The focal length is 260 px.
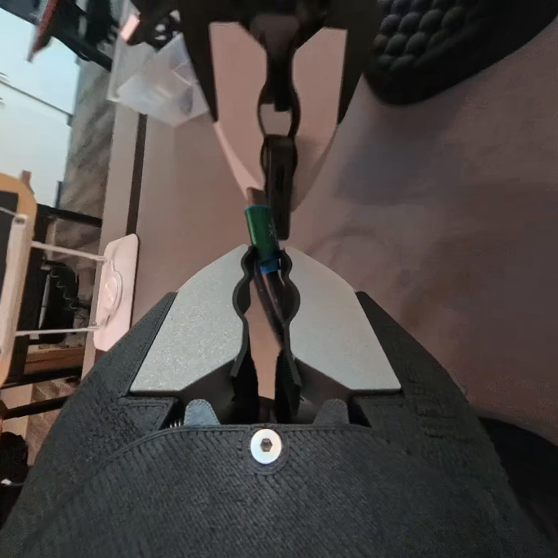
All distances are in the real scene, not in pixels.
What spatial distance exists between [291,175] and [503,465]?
0.624ft

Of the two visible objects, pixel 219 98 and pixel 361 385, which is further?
pixel 219 98

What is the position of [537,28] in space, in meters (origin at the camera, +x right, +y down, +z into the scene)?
(0.163, -0.159, 0.164)

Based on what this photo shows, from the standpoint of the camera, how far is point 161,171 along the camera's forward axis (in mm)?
456

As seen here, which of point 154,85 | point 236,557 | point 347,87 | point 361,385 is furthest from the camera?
point 154,85

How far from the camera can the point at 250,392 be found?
27.2cm

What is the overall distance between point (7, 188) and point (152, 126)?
0.867ft

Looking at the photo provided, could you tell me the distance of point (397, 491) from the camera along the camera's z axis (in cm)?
4.6

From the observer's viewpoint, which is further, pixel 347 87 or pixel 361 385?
pixel 347 87

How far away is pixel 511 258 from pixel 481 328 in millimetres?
47

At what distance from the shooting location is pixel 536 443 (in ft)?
0.48

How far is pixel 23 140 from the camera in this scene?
3411 millimetres

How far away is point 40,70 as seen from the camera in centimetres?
356.3

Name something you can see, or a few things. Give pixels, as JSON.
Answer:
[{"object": "HDMI cable", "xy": [269, 297]}]

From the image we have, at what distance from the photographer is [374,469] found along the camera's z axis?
49 mm

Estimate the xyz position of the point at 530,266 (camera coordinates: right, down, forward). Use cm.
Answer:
(15.0, -0.8, 16.1)

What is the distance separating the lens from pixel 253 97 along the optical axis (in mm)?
129

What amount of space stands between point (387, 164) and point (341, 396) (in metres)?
0.21
